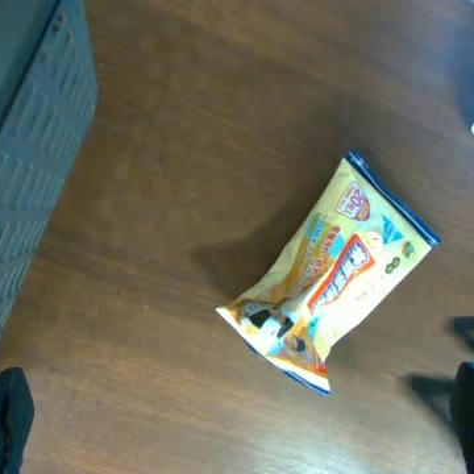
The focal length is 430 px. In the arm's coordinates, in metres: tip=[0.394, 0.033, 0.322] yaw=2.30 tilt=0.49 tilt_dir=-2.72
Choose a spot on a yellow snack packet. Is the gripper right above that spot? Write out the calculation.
Yellow snack packet: at (362, 241)
Going straight down, the gripper lands at: (191, 275)
Offset right in the image ≈ 0.162 m
Offset up in the image ≈ 0.035 m
Image right, in the arm's axes = (cos(yaw), sin(yaw)) = (cos(2.30), sin(2.30)) = (-0.666, 0.746)
Image up, in the arm's axes = (-sin(yaw), cos(yaw)) = (-0.746, -0.666)
Move = offset right * image right + offset up * image up = 0.162 * (-0.666, 0.746) + 0.035 * (-0.746, -0.666) = (-0.134, 0.098) m
Target = tip + move = (0.394, 0.033) + (-0.134, 0.098) = (0.260, 0.131) m
Length of the move = sqrt((-0.134)^2 + 0.098^2) = 0.166 m
Lined up (within 0.02 m)? 0.166 >= 0.02, so no
